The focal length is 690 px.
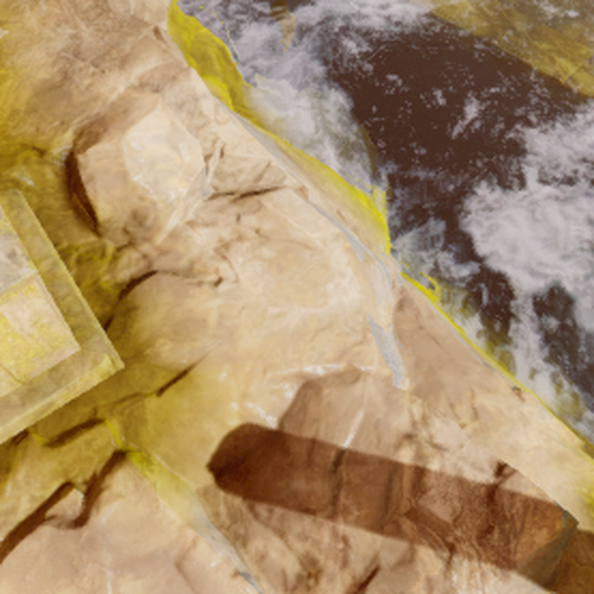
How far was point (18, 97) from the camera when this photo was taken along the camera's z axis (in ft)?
16.0

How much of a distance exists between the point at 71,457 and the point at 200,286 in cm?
125

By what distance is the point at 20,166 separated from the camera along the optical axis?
4419 millimetres

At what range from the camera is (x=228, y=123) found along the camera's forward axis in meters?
5.01

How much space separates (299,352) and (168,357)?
0.78 meters

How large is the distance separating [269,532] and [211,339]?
1114mm

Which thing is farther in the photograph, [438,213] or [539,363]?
[438,213]

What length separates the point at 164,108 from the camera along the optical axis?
4.60 meters

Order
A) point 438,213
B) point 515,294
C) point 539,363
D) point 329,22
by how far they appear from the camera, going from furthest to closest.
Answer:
1. point 329,22
2. point 438,213
3. point 515,294
4. point 539,363

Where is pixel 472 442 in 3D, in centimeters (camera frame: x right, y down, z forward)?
(97, 80, 397)

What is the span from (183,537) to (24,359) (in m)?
1.25

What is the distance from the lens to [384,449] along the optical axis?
12.8 feet

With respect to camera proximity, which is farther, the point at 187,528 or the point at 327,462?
the point at 327,462

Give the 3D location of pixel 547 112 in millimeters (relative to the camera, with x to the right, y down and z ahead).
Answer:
(2585, -1936, 7214)

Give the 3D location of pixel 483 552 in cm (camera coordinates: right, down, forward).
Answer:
(93, 128, 363)

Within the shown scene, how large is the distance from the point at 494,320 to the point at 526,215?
1360mm

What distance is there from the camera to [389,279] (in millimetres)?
4910

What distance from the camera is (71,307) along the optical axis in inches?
156

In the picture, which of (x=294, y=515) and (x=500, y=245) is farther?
(x=500, y=245)

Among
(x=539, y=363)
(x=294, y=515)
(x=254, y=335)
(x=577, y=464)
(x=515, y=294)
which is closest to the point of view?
(x=294, y=515)

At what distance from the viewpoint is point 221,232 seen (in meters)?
4.56

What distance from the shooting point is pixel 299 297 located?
4.36 meters

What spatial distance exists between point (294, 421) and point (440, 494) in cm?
88
